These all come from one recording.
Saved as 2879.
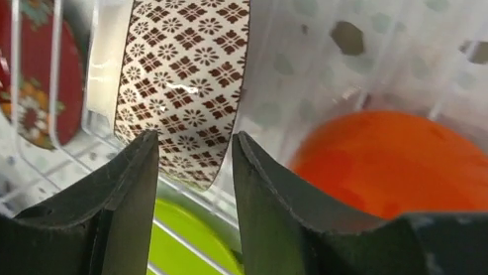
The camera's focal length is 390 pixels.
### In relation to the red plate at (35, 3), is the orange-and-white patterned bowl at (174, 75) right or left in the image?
Right

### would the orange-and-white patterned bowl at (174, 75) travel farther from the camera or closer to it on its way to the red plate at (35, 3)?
Farther

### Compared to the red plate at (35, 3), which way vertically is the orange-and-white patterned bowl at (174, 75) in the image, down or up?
Down

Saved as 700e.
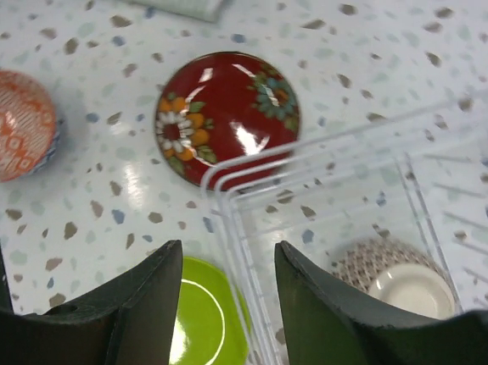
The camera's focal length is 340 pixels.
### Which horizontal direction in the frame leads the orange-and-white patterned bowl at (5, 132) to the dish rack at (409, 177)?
Right

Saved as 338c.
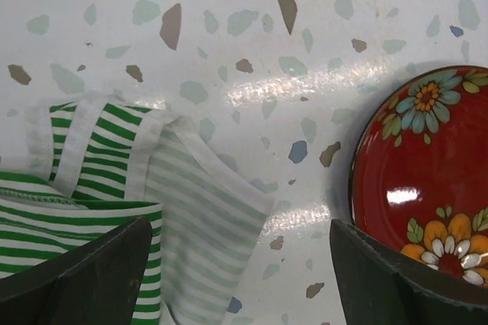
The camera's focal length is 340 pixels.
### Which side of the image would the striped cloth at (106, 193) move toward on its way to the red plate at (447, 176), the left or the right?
Right

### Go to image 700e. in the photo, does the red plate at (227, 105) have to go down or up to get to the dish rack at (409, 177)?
Down

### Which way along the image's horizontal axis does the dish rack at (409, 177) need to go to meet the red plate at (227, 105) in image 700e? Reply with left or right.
Left

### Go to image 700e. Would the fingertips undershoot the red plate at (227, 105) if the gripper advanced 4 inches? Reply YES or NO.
YES

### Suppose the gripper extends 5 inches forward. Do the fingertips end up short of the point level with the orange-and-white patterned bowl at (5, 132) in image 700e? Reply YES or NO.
YES

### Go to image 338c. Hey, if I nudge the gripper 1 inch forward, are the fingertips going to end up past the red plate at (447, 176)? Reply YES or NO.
NO

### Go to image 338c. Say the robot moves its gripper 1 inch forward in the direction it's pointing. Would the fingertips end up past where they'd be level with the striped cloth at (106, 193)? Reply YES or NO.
NO

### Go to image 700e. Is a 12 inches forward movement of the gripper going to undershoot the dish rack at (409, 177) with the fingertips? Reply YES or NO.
NO

